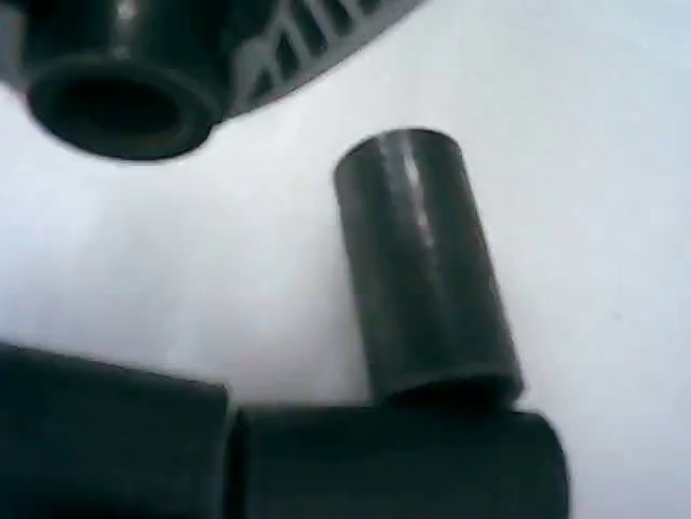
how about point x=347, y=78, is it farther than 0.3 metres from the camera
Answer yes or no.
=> No.
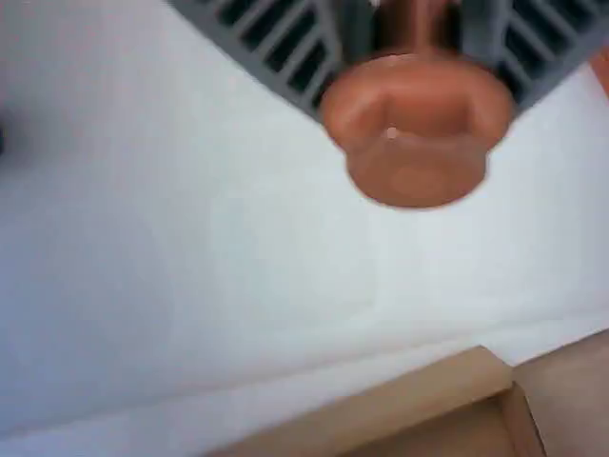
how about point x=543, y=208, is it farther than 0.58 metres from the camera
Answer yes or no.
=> No.
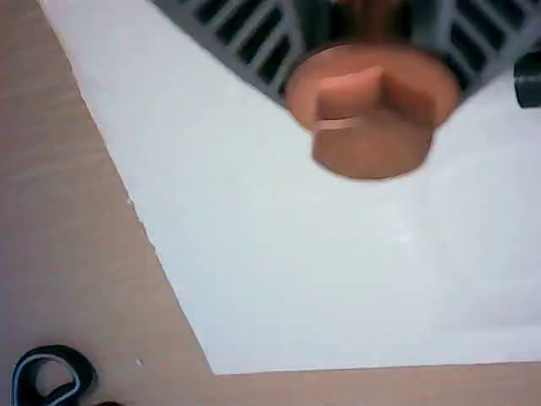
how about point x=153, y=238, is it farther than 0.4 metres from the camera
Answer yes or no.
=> No.
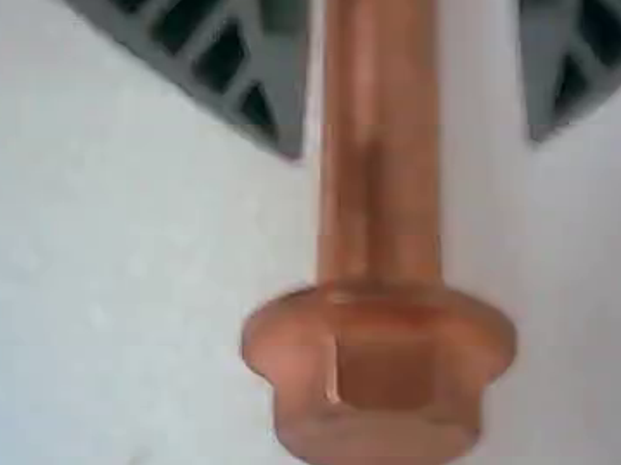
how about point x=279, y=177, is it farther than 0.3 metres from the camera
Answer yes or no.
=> No.
